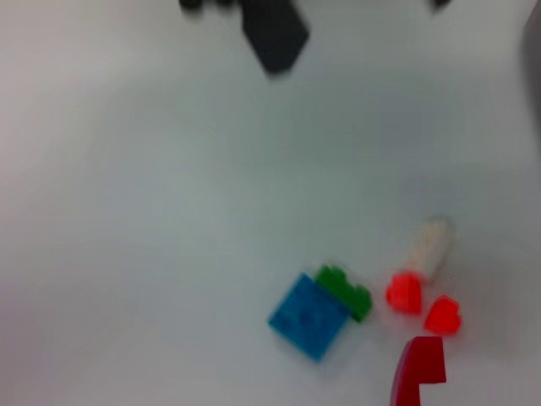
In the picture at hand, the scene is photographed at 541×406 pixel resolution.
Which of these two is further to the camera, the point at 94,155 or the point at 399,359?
the point at 94,155

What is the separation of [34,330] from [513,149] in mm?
290

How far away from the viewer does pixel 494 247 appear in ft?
0.94

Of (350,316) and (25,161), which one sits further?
(25,161)

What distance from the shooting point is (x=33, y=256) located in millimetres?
290

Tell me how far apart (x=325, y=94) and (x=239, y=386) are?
0.18 meters

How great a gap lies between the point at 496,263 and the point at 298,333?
0.383 ft

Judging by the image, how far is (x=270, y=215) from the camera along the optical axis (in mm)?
296

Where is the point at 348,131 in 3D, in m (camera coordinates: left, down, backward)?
(-0.045, -0.046, -0.315)

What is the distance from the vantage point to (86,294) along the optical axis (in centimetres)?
28.2

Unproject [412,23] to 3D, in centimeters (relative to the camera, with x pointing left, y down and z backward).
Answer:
(-9.0, -12.1, -34.1)

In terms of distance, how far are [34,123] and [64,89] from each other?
29mm

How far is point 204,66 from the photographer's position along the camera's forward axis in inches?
13.10

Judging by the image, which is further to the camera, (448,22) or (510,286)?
(448,22)

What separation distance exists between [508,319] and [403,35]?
0.616 feet

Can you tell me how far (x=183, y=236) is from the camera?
0.961ft

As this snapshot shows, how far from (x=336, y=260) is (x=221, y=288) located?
0.07 metres

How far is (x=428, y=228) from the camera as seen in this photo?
0.955 feet

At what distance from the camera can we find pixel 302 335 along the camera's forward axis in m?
0.26

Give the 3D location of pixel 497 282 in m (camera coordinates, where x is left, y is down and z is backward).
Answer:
(-0.121, 0.042, -0.280)

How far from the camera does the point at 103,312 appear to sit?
0.912 feet
